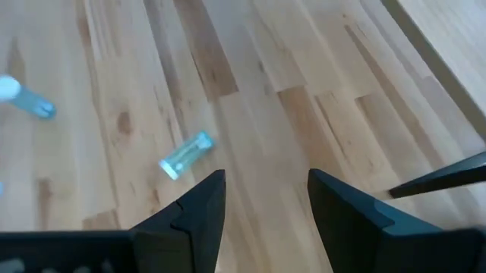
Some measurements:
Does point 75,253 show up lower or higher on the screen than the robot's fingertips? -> lower
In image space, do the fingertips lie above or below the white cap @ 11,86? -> below
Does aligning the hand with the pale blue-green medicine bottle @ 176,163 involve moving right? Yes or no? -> no
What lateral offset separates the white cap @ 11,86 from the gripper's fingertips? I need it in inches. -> left: 10.5 inches
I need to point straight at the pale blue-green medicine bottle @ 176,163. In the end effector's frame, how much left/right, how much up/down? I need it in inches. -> left: 3.5 inches, down: 2.6 inches
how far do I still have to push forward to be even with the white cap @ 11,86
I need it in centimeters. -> ~16.9 centimeters
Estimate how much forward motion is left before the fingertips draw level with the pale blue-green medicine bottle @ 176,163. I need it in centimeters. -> ~14.7 centimeters
